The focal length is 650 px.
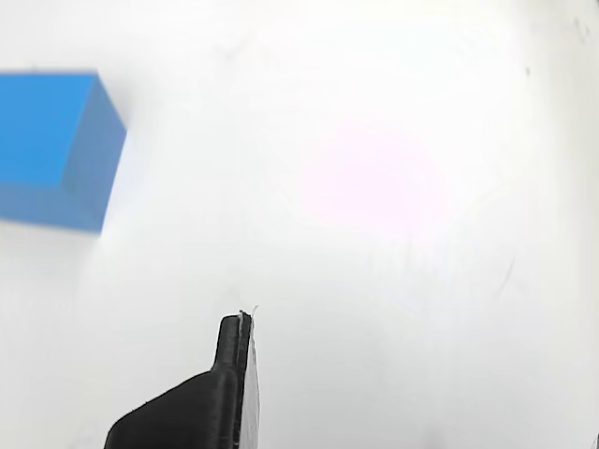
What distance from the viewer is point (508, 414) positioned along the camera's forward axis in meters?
0.22

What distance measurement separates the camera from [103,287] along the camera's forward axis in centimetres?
23.7

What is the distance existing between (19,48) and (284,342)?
0.19 metres

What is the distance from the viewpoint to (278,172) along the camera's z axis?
0.25 meters

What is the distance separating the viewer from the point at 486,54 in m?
0.28

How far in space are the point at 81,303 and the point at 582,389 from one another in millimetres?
198

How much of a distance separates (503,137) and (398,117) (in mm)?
46

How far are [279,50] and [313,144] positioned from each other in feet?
0.16

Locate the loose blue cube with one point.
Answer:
(51, 149)

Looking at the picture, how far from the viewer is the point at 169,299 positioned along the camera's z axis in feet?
0.77

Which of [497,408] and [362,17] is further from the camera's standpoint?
[362,17]

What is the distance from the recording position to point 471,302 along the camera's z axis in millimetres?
237

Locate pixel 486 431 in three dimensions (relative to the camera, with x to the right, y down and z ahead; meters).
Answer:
(0.062, 0.076, 0.220)

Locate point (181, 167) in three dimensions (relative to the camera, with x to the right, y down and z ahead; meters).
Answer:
(-0.055, -0.024, 0.255)

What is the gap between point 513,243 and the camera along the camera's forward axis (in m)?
0.24

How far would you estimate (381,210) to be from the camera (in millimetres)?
249
